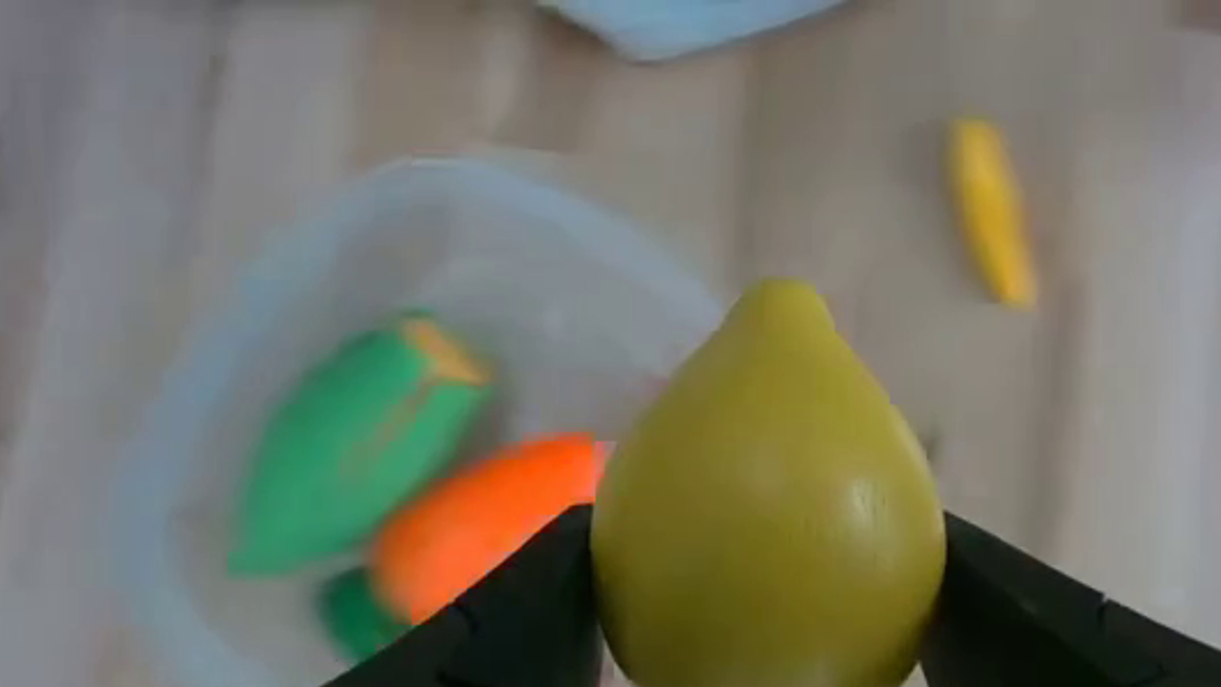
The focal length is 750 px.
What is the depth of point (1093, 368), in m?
0.25
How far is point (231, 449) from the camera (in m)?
0.25
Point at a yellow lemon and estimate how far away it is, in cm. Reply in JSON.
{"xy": [771, 541], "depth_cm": 7.5}
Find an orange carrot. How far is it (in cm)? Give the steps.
Pixel: (467, 527)
Opposite edges: (377, 589), (588, 437)
Size in pixels = √((588 − 377)² + (589 − 437)²) = 260 px
Real size ≈ 7.2 cm
Distance = focal length × real size / size in pixels = 750 × 7.2 / 260 = 20.8 cm
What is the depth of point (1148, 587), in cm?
25.1
